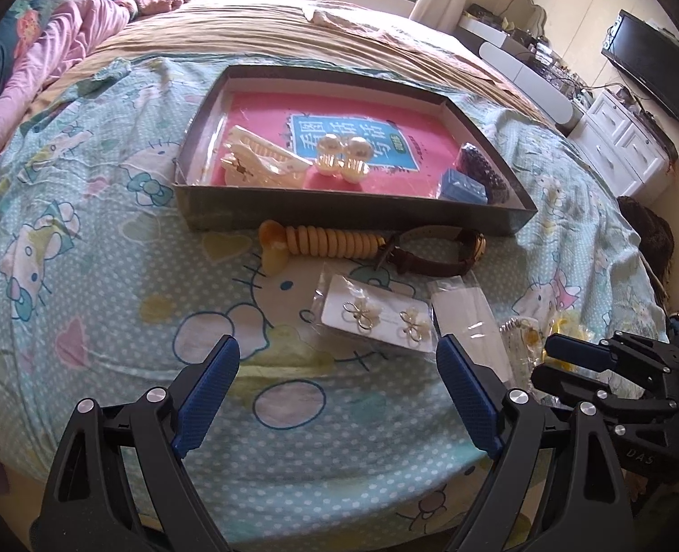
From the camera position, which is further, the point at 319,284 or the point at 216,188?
the point at 319,284

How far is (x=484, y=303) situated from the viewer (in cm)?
16.8

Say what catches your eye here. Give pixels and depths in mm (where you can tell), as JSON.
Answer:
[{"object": "small blue box", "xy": [464, 187], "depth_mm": 214}, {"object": "flat clear packet", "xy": [464, 316]}, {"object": "pearl clip", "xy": [343, 153], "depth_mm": 192}, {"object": "orange coiled hair tie", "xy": [318, 244]}, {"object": "cartoon-print bedspread", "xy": [89, 295]}, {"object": "brown-strapped watch", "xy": [435, 255]}]

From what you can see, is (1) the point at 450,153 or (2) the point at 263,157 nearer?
(2) the point at 263,157

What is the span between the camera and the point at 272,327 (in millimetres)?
145

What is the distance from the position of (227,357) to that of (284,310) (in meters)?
0.057

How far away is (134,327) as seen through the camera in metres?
0.123

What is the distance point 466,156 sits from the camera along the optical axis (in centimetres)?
24.7

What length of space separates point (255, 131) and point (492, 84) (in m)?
0.820

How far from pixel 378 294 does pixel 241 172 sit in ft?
0.399

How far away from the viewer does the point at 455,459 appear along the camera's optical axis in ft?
0.401

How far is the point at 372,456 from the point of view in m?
0.122

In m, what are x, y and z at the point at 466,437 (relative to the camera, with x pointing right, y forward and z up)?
(0.075, 0.132, -0.096)

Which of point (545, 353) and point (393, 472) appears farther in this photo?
point (545, 353)

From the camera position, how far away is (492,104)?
45.4 cm

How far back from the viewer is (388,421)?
0.132m

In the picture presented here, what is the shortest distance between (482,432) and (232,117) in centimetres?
30.8

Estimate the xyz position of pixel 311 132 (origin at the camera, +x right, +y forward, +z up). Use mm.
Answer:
(-26, 239, 137)
